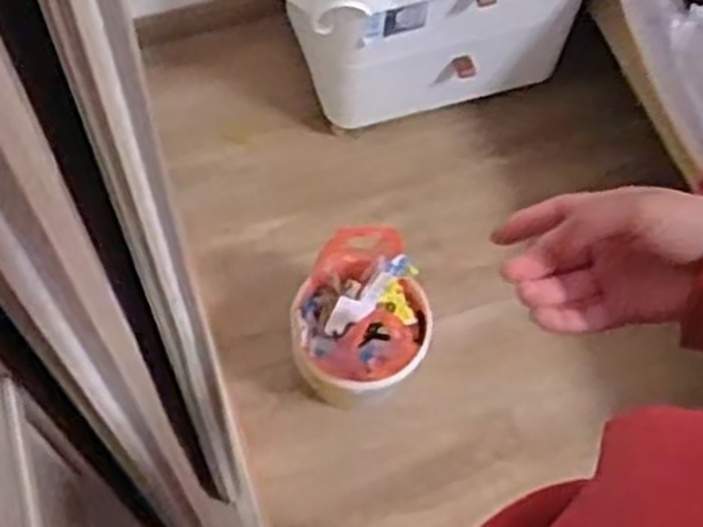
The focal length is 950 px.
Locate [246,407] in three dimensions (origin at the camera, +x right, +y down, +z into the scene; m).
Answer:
(-0.160, 0.218, 1.449)

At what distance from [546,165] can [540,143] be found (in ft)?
0.142

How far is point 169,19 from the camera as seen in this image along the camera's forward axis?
5.551ft

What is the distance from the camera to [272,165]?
5.317 ft

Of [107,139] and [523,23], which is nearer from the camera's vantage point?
[107,139]

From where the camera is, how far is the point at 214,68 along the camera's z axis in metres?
1.779

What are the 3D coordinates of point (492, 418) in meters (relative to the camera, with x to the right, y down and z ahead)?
(0.214, 0.236, 1.498)

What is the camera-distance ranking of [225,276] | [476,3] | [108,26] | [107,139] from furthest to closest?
[225,276]
[476,3]
[107,139]
[108,26]

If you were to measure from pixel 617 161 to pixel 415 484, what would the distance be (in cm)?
72.9

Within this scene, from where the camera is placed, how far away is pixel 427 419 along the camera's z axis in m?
1.495

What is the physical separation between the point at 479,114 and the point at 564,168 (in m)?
0.198

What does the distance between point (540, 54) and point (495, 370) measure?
20.79 inches

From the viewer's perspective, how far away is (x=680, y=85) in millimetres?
1329

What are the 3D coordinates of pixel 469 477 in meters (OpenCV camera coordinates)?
(0.174, 0.319, 1.461)

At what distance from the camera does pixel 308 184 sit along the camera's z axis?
161.7cm

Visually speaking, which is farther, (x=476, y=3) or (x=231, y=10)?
(x=231, y=10)

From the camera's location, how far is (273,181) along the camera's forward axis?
161.2 cm

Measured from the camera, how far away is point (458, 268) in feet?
5.274

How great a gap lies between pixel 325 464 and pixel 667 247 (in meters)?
1.034

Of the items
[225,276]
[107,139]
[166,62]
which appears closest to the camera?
[107,139]

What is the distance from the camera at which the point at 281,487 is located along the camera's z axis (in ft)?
4.631

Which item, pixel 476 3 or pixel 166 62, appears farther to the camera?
pixel 166 62

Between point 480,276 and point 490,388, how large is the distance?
202 millimetres
